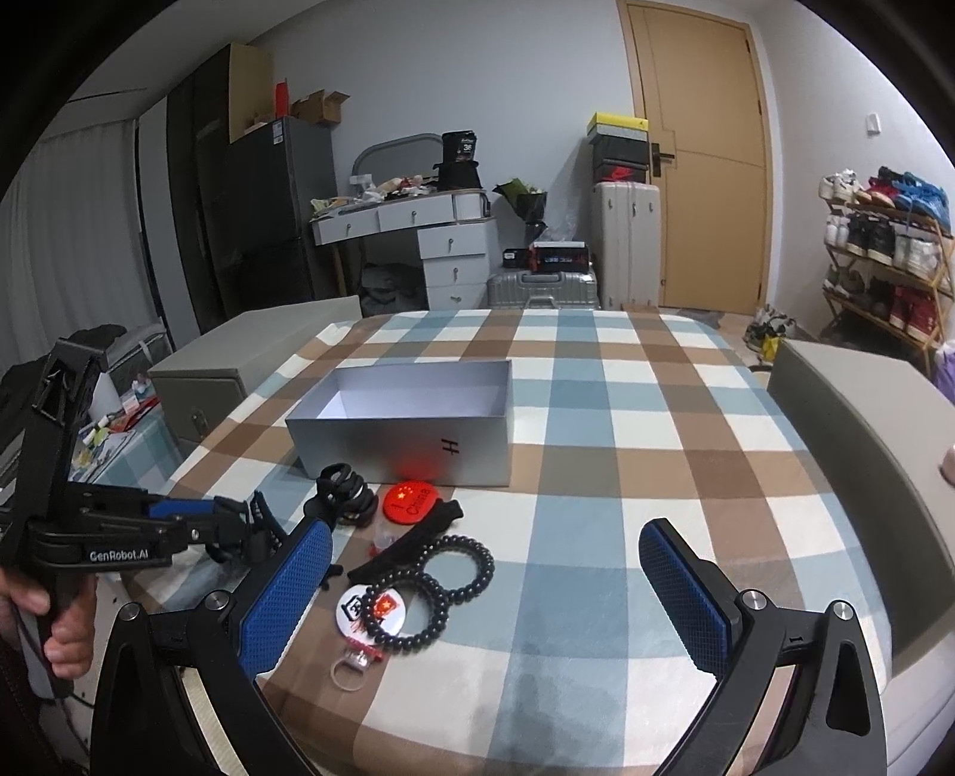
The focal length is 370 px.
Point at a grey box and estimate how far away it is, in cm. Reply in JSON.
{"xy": [439, 421], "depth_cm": 25.4}
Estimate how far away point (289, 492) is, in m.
0.287
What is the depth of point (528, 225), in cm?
180.7
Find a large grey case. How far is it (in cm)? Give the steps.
Location: (518, 289)
Edges: (487, 289), (597, 290)
Span in the image = sqrt((597 - 487)**2 + (290 - 289)**2) = 110 px
Actual span ~ 46.0 cm
Distance from the camera = focal length * actual span / span in the image = 370 * 46.0 / 110 = 154.7 cm
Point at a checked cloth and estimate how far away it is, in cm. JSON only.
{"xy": [641, 418], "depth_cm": 34.1}
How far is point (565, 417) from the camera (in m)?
0.355
